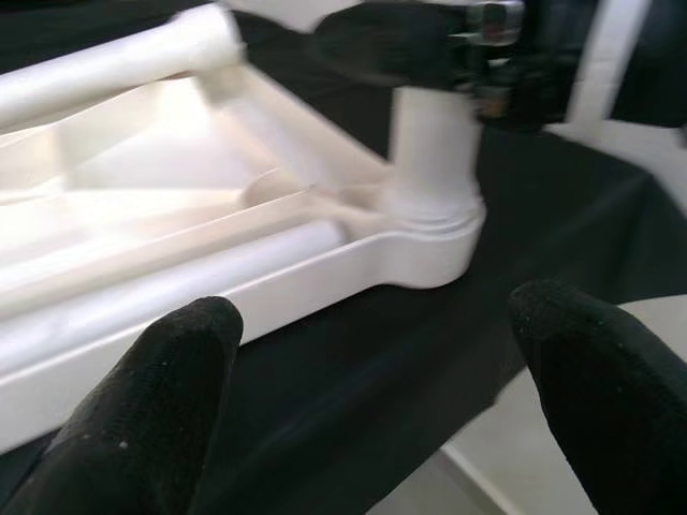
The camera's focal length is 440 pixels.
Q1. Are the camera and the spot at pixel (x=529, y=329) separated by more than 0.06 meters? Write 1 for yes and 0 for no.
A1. 1

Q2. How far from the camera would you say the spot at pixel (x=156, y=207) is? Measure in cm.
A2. 26.7 centimeters

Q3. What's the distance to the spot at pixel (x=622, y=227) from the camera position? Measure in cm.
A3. 33.8 centimeters

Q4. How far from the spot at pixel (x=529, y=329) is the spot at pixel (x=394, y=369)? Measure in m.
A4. 0.131 meters

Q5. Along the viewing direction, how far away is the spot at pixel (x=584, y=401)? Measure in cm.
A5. 7.6 centimeters

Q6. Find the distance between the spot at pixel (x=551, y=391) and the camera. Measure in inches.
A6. 3.3 inches

